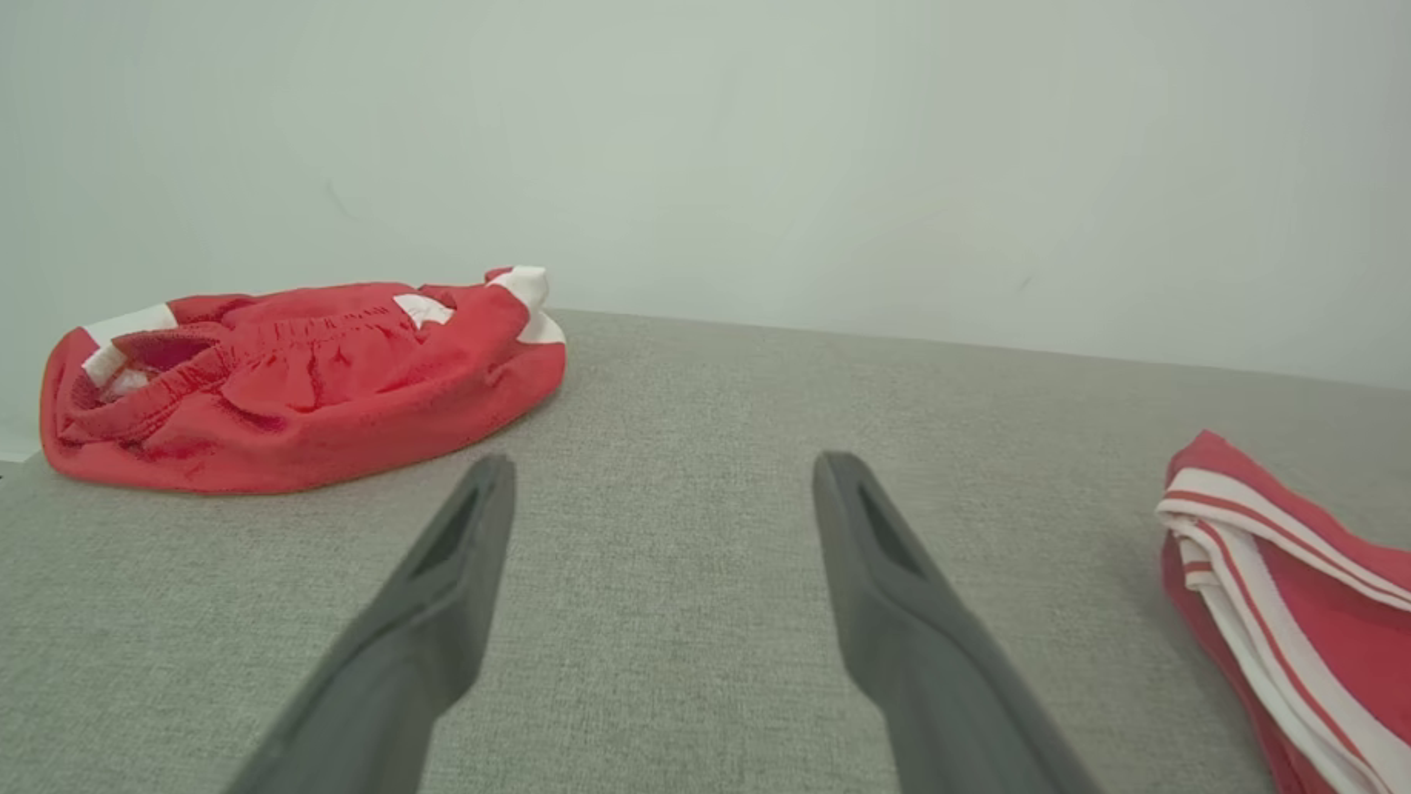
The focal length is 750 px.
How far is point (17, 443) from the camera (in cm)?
77.5
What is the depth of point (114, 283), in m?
0.682
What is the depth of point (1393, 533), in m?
0.315
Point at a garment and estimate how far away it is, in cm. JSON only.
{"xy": [302, 388], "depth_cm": 31.0}
